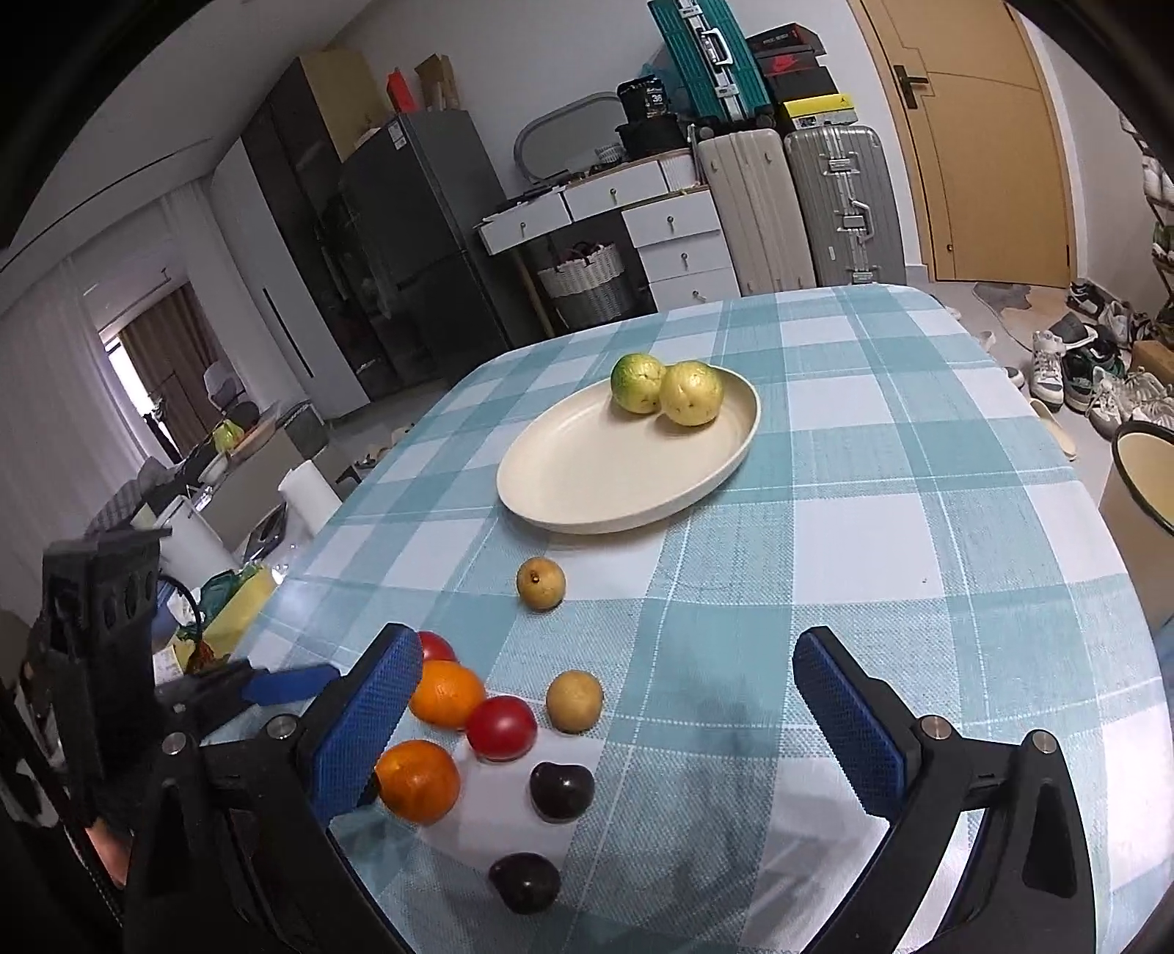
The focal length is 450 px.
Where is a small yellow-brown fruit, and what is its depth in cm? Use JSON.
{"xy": [540, 577], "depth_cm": 24.5}
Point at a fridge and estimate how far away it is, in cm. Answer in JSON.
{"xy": [422, 183], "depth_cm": 152.0}
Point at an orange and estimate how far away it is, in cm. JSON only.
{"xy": [417, 776], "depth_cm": 16.2}
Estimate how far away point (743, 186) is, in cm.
124.5
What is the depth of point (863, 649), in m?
0.170
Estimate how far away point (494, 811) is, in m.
0.168
